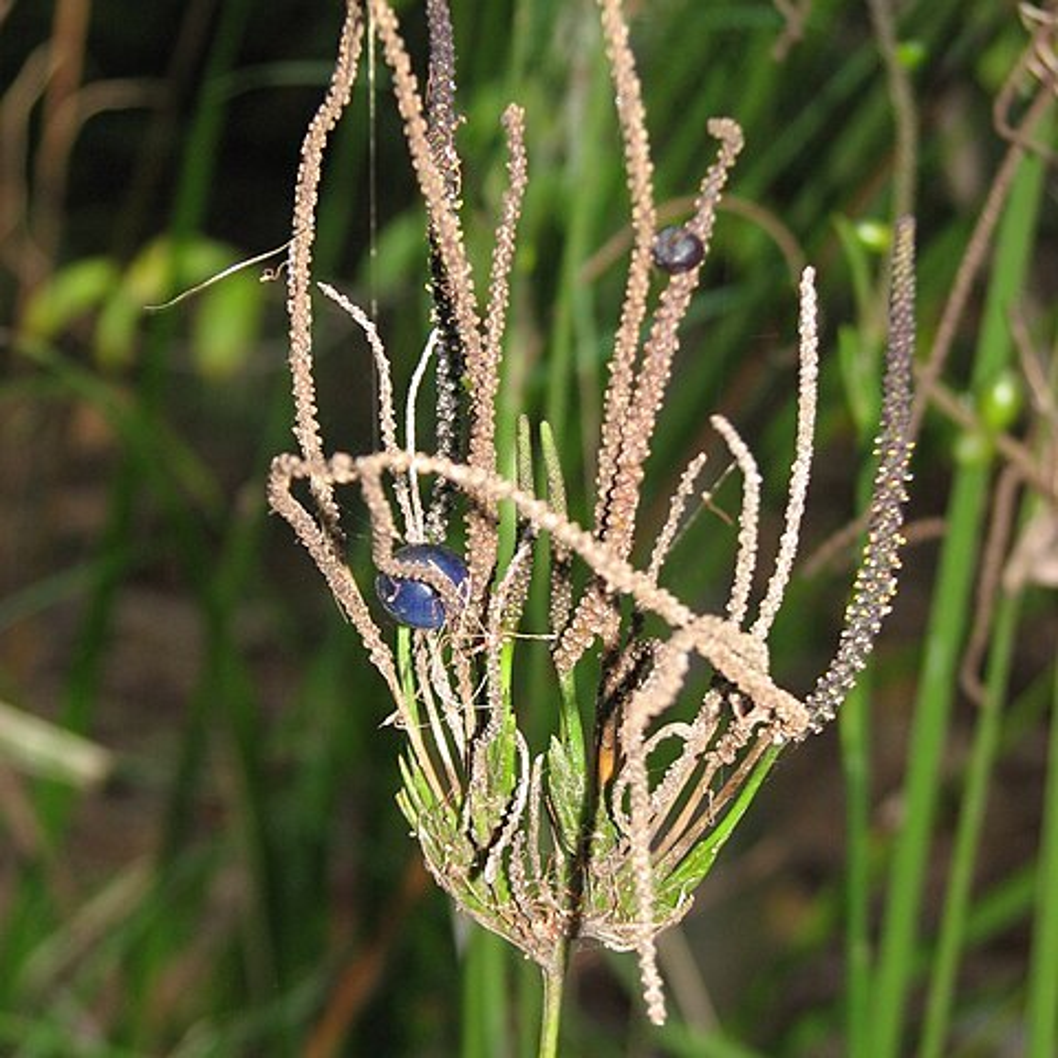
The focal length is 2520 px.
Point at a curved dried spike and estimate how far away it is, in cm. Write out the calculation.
Position in the image: (880, 499)
Opposite edges: (818, 728), (911, 221)
Size in the image = √((911 - 818)² + (728 - 221)²) = 515 px
Actual size ≈ 5.9 cm
Distance = focal length × actual size / size in the image = 2520 × 5.9 / 515 = 28.9 cm
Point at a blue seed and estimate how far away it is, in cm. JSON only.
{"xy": [417, 591], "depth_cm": 28.2}
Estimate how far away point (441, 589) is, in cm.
28.2
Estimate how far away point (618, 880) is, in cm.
29.4
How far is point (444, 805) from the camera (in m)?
0.299
